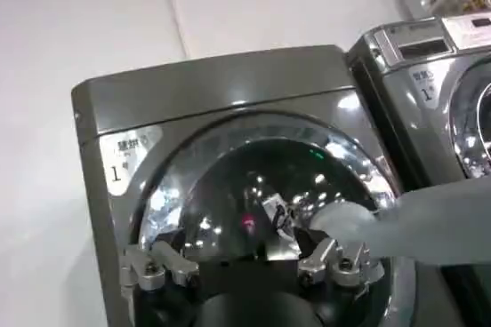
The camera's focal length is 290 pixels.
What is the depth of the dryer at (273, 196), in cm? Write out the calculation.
True span ~ 57.0 cm
Edge pixels: (93, 224), (394, 178)
Apparent span = sqrt((394 - 93)**2 + (224 - 178)**2) = 304 px
Depth = focal length * true span / apparent span = 290 * 57.0 / 304 = 54.4 cm
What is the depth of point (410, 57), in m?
0.694
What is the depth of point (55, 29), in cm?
127.3
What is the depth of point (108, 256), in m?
0.474
